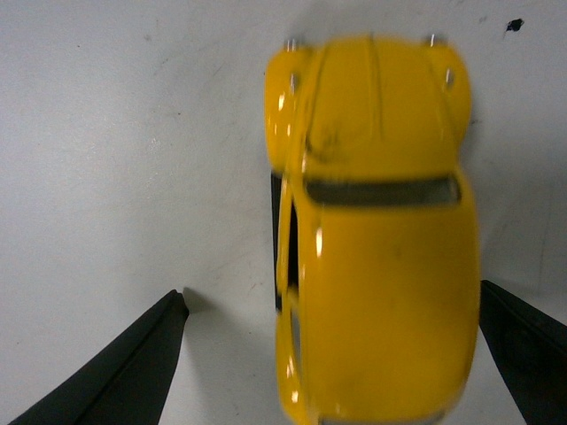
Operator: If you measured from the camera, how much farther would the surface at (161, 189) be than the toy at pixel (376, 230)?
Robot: 3.1 cm.
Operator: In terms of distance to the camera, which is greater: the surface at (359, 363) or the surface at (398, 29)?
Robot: The surface at (398, 29).
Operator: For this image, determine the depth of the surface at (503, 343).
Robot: 8.3 cm.
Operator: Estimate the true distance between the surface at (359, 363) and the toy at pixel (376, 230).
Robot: 2.5 cm.
